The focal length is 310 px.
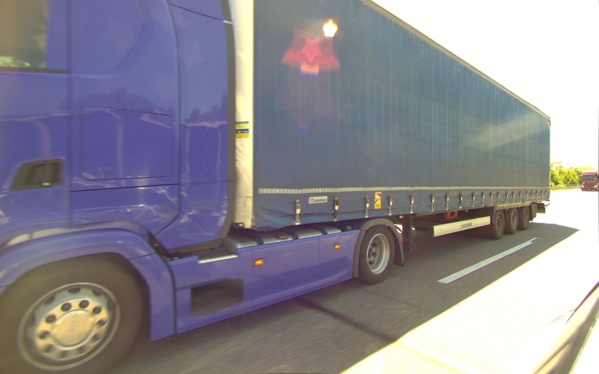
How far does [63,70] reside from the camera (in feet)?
6.88

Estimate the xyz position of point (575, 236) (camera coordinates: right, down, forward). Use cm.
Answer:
(767, 140, 848)

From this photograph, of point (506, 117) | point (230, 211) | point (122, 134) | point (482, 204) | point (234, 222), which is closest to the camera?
point (122, 134)

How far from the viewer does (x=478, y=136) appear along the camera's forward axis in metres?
7.08

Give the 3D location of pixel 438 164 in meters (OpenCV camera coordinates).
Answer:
(2.68, -0.34, 5.81)

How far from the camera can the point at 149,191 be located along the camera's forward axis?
255 centimetres

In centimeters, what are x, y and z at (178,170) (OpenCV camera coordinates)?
(-102, -11, 270)

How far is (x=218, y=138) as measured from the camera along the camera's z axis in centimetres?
296

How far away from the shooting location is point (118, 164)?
2.41 m

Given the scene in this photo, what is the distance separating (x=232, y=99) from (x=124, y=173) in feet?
3.92

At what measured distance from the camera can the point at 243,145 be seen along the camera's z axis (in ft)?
10.3

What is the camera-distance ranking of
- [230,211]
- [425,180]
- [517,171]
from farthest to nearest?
1. [517,171]
2. [425,180]
3. [230,211]

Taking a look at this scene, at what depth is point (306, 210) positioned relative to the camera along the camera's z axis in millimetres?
3632

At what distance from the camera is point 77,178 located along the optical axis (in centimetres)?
226

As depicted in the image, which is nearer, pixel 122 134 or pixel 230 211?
pixel 122 134

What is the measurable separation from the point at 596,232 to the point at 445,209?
694 cm

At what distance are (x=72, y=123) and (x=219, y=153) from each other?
1.16 m

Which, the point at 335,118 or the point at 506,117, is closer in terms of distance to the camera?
the point at 335,118

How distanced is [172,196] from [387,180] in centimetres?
316

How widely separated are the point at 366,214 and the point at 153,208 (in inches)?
113

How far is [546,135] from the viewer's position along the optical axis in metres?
11.1

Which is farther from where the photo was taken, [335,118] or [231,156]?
[335,118]

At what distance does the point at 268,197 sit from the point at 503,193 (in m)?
7.48
